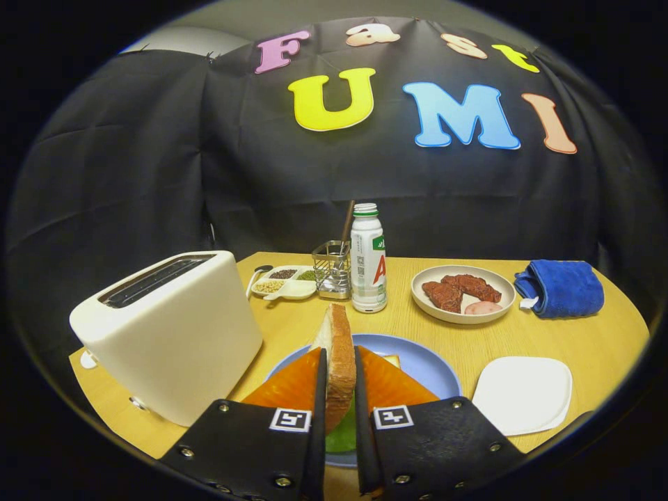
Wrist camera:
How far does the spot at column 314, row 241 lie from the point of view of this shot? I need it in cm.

That's 75.2 centimeters.

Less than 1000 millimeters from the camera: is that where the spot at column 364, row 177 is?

yes

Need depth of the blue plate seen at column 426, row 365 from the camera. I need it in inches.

Its depth is about 9.0 inches.

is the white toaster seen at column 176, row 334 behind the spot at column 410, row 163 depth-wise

no

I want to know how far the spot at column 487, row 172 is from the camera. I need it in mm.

Approximately 509 millimeters.

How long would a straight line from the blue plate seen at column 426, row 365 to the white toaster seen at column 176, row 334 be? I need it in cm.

Just about 28.1 centimeters.

